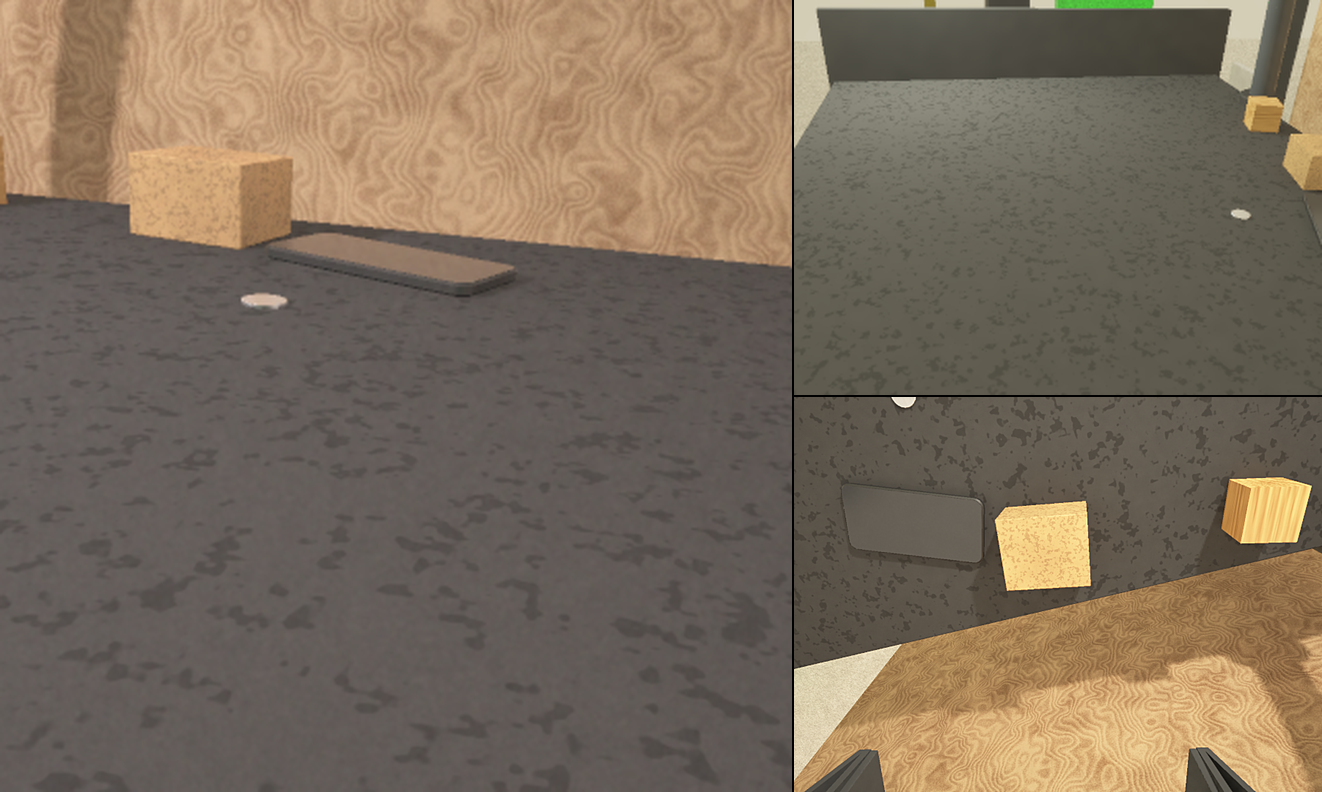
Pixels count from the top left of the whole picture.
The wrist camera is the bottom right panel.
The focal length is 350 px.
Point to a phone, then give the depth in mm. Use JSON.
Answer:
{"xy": [914, 522], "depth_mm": 387}

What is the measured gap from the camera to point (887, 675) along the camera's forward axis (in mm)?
926

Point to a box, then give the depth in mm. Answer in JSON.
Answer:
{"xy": [1044, 546], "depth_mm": 341}

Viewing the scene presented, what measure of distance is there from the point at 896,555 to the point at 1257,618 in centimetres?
65.5

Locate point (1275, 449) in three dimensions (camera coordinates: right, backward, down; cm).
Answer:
(21.1, -34.4, -14.1)

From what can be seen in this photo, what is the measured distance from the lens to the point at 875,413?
34.8 centimetres

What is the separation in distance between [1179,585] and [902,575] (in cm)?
69.2

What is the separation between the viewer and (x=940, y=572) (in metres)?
0.422

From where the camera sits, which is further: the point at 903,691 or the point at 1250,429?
the point at 903,691

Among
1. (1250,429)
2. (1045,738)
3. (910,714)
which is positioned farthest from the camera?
(910,714)

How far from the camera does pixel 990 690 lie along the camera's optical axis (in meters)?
0.744

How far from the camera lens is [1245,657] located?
618 mm

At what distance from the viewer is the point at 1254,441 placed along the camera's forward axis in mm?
342

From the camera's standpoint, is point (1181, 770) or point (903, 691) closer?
point (1181, 770)

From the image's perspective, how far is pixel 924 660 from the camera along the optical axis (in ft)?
3.085

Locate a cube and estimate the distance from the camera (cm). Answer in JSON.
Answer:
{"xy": [1265, 510], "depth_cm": 32.0}

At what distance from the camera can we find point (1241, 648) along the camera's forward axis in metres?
0.639

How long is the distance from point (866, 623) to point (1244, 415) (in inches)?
19.14

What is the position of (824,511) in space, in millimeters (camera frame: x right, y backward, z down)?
(-261, -395, -93)

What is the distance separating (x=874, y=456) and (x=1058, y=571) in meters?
0.227
